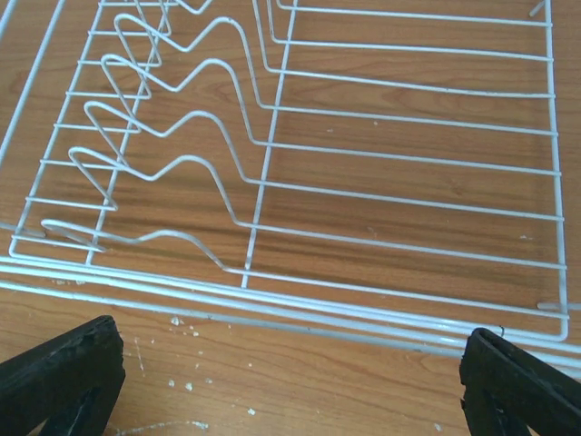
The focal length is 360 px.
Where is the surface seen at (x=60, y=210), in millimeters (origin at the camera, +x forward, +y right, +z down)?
(279, -182, -5)

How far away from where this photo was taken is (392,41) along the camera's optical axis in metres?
0.29

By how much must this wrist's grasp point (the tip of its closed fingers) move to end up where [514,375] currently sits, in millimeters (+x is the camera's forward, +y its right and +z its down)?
(-23, 45, 0)

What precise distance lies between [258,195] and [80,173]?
5.91 inches

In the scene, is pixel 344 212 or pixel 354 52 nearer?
pixel 344 212

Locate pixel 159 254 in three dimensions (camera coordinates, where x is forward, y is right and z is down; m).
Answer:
(0.262, -0.097, 0.028)

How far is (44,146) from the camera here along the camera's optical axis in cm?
29.6

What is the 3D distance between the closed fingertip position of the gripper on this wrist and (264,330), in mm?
153

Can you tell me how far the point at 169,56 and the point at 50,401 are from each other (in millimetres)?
303

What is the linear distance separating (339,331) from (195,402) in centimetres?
10.5

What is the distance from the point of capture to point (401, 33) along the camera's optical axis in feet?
0.97

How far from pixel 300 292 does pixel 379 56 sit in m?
0.20

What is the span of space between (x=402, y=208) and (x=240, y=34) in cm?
20.4

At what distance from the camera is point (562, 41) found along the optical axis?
28.0 centimetres

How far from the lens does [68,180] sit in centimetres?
28.6

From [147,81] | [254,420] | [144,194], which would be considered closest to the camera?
[254,420]

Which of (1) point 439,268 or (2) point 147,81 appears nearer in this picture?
(1) point 439,268

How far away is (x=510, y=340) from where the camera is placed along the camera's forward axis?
0.22 metres

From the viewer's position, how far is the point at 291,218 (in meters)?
0.26

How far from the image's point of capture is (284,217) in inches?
10.28

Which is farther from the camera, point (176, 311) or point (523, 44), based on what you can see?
point (523, 44)

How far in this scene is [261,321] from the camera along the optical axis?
24.3 centimetres

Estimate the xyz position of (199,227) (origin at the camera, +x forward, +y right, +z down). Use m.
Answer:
(0.265, -0.068, 0.008)

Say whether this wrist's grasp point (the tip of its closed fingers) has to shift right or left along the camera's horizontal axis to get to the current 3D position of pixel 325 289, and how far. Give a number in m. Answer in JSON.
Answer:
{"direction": "right", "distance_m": 0.023}

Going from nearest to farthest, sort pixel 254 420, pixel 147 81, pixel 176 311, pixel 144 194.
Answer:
pixel 254 420 → pixel 176 311 → pixel 144 194 → pixel 147 81

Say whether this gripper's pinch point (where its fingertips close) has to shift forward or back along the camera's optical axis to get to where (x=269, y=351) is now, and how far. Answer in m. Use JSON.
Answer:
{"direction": "forward", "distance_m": 0.141}

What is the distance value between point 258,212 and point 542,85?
239mm
